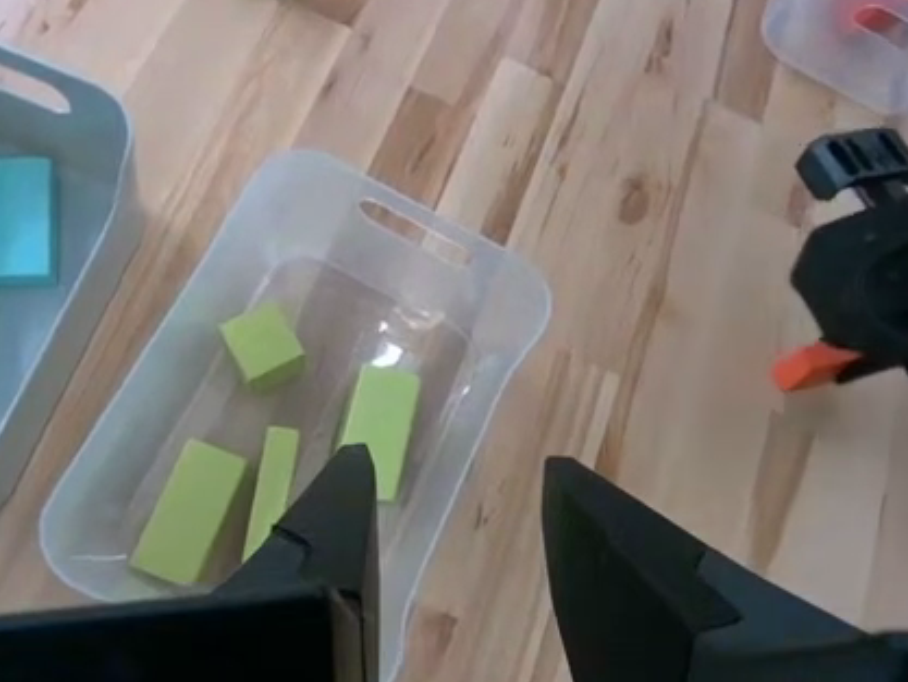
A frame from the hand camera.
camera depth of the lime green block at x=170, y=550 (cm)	31.0
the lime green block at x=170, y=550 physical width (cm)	2.9
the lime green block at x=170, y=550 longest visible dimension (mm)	61
